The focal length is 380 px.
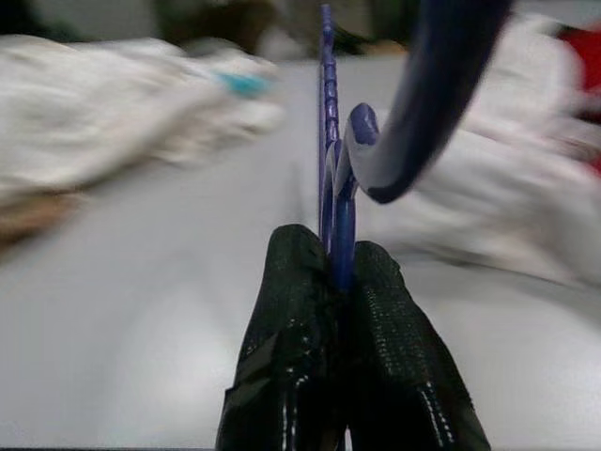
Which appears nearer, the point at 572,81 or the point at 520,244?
the point at 520,244

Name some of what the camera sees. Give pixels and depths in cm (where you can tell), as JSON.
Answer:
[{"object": "thin blue hanger", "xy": [326, 141]}, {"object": "hook", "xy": [427, 94], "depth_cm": 4.6}]

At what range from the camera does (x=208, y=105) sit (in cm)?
41.3

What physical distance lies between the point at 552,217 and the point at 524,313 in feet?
0.187

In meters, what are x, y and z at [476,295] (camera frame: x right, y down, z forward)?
(0.104, 0.044, 0.222)

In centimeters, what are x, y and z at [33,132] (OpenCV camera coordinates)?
(-23.8, -7.9, 33.9)

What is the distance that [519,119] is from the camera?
1.072 ft

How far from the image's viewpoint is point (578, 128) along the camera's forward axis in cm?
31.3

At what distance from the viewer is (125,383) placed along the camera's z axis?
19.6 centimetres

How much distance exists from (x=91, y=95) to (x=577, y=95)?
1.492ft

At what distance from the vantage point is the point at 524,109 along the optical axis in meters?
0.343

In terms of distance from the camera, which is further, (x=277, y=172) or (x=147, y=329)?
(x=277, y=172)

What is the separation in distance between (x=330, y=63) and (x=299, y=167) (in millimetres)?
185

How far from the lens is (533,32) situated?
18.14 inches

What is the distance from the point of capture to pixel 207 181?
0.365m

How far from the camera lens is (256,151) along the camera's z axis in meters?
0.411

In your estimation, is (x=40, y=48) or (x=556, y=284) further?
(x=40, y=48)

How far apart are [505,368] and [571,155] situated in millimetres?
193
